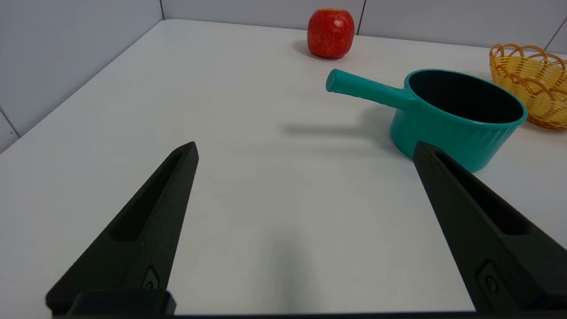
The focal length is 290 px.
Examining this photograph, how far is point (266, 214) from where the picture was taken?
22.6cm

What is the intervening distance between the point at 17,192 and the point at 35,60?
14.8 centimetres

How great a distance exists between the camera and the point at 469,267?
85 mm

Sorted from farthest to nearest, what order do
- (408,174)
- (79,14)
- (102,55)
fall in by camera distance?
(102,55) > (79,14) > (408,174)

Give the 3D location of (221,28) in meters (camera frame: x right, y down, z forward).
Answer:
(-0.129, -0.263, 0.554)

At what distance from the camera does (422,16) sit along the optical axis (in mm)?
571

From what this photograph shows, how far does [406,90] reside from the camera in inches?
10.57

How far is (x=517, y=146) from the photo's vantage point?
1.079 feet

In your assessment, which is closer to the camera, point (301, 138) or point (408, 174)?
point (408, 174)

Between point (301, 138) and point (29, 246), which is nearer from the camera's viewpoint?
point (29, 246)

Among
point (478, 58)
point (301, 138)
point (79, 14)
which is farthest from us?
point (478, 58)

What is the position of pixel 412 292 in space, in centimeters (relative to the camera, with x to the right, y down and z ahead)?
(8.2, 8.5, 18.7)

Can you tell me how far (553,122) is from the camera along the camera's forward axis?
353 mm

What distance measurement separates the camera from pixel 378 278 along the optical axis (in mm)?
193

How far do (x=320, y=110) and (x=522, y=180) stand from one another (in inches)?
8.76

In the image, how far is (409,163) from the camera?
288 millimetres

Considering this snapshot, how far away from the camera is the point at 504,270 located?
7.1cm

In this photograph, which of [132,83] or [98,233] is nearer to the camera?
[98,233]

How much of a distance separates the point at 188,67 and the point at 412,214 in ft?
1.160

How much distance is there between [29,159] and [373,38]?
586mm

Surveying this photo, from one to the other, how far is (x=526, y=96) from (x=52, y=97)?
22.16 inches

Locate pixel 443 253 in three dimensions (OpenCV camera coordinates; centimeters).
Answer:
(11.6, 6.7, 21.2)

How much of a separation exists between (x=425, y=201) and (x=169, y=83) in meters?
0.333
